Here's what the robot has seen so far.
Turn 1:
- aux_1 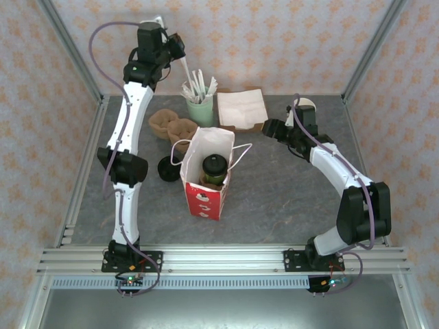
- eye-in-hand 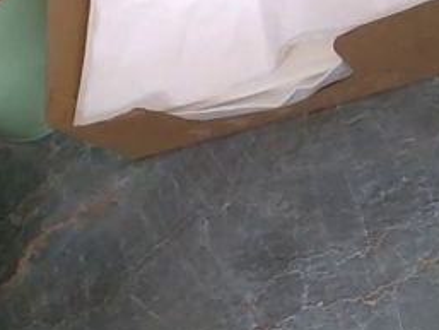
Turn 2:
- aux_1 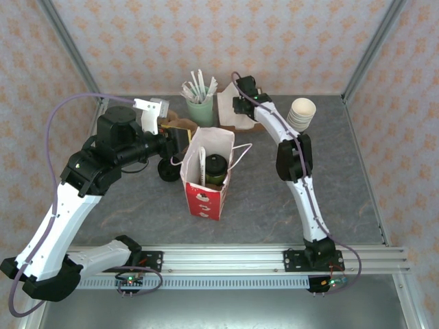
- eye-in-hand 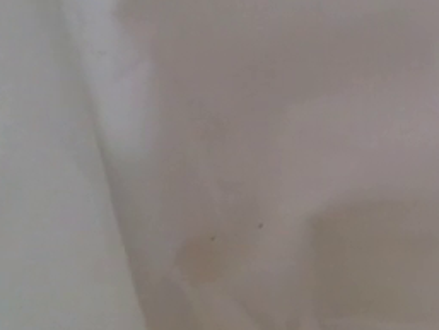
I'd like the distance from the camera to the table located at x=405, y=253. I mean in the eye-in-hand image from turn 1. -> 258 mm
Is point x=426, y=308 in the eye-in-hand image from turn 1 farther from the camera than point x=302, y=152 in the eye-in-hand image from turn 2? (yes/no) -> yes
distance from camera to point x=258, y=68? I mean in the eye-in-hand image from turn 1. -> 270 mm
